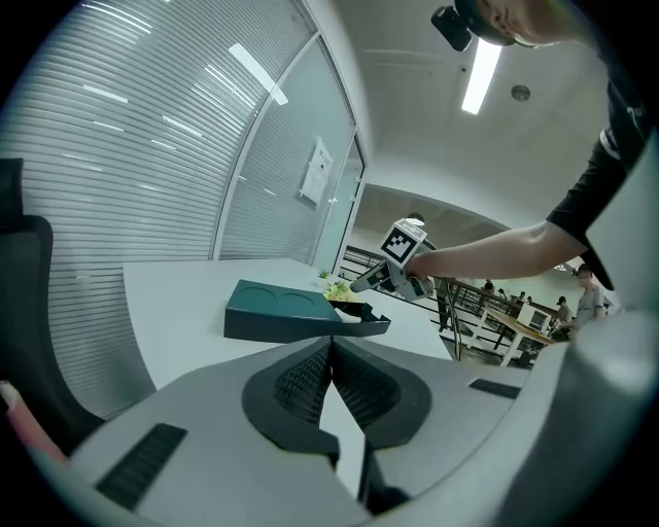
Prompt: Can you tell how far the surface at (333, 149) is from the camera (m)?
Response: 1.29 meters

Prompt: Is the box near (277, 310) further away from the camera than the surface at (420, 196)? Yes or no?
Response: no

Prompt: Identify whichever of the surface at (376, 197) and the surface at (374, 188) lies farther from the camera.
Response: the surface at (376, 197)

